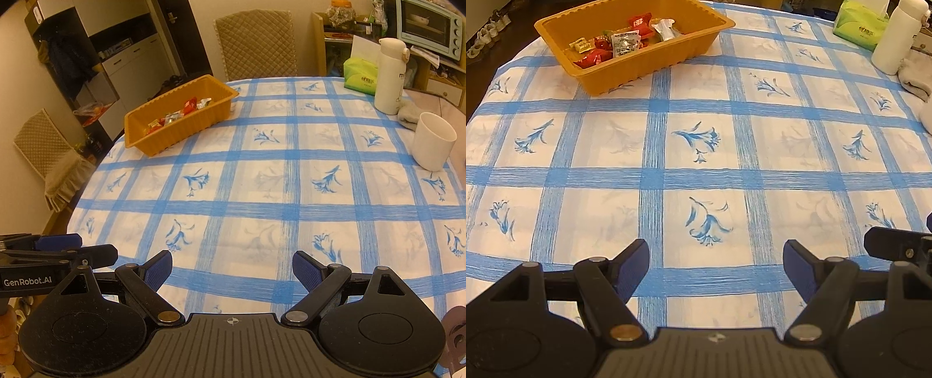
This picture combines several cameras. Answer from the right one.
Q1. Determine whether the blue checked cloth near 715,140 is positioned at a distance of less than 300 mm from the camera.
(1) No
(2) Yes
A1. 1

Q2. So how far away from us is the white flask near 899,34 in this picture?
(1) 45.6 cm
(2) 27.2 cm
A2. 1

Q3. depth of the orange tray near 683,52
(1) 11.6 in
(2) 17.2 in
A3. 2

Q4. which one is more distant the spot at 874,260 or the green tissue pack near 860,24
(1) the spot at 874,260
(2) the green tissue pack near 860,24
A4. 2

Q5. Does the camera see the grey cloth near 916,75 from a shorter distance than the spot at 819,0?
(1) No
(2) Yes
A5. 2

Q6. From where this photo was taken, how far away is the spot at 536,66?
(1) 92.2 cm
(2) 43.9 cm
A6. 2

